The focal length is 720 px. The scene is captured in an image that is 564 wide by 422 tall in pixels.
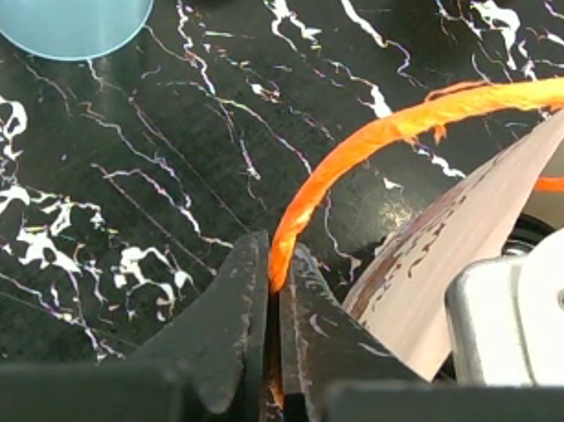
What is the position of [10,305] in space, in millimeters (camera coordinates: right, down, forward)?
(-148, 51, 393)

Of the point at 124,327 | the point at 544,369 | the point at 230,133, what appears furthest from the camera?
the point at 230,133

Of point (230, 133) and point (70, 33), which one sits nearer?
point (70, 33)

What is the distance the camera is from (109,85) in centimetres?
43.7

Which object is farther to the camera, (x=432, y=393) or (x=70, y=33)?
(x=70, y=33)

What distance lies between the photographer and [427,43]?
1.634 feet

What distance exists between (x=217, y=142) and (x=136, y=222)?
0.233 ft

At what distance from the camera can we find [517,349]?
141mm

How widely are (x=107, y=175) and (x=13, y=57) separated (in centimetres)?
9.3

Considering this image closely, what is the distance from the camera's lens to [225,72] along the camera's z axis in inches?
17.97

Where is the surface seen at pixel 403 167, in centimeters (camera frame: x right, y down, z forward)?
(7.9, -2.9, 47.0)

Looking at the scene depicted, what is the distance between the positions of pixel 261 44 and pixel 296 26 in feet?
0.10

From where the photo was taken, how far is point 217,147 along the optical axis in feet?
1.45

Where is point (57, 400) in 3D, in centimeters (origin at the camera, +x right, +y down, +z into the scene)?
(-1.2, 1.1, 4.1)

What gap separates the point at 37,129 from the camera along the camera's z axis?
1.378ft

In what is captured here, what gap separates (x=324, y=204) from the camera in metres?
0.45

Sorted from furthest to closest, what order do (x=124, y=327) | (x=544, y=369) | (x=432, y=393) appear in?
(x=124, y=327) > (x=544, y=369) > (x=432, y=393)

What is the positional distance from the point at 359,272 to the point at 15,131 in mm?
222

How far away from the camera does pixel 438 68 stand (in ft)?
1.62

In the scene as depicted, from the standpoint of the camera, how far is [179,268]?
1.376 ft

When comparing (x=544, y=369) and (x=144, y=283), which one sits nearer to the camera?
(x=544, y=369)

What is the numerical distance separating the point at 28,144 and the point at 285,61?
170mm

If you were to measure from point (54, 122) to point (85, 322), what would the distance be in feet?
0.39
